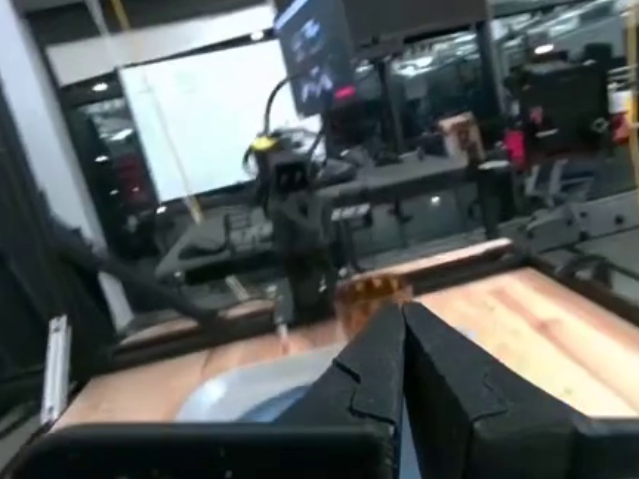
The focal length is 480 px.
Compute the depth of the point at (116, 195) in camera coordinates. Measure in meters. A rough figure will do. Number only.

3.5

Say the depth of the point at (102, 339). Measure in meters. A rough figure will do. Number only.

0.8

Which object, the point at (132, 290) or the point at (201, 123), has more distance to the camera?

point at (201, 123)

